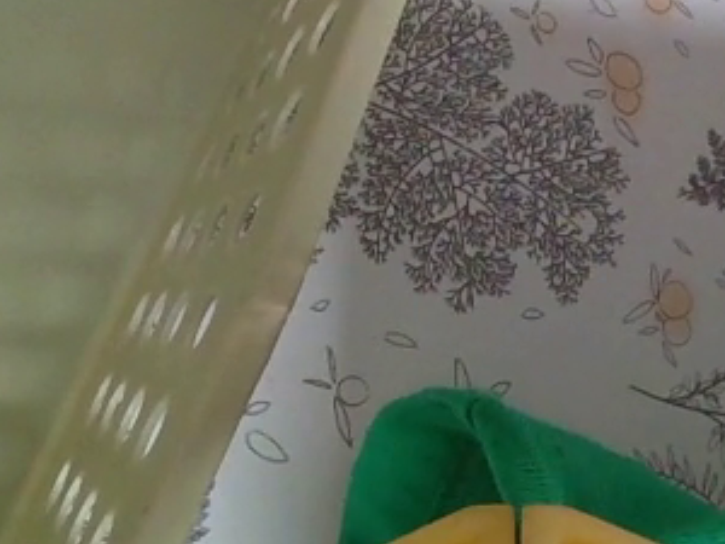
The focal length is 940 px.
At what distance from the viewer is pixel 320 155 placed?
0.120m

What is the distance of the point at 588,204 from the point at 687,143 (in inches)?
1.40

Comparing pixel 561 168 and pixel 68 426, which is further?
pixel 561 168

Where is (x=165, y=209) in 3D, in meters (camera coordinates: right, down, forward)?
(-0.038, -0.013, 0.193)

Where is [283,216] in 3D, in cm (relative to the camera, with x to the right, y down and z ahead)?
(-0.9, -0.7, 11.9)

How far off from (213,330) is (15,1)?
99mm

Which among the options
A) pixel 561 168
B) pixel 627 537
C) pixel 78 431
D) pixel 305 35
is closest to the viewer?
pixel 627 537

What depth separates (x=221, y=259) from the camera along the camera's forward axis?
135mm

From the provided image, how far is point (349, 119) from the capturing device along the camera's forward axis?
0.122 m

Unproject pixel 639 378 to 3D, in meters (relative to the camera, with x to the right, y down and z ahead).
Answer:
(0.068, 0.026, 0.227)

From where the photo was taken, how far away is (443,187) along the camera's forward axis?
215 mm

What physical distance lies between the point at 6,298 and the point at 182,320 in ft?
0.192

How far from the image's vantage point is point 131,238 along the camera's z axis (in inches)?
7.51

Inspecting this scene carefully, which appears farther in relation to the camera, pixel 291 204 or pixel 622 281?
pixel 622 281

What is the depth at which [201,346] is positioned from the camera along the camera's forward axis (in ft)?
0.407

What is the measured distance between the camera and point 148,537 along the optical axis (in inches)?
4.43

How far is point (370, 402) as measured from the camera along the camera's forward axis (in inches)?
8.12

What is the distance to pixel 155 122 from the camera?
0.637ft

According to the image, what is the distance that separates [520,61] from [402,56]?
0.100 feet

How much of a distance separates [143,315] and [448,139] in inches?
3.29

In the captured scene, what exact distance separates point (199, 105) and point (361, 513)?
0.090m

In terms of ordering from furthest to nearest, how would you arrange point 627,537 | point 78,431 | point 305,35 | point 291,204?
point 78,431
point 305,35
point 291,204
point 627,537
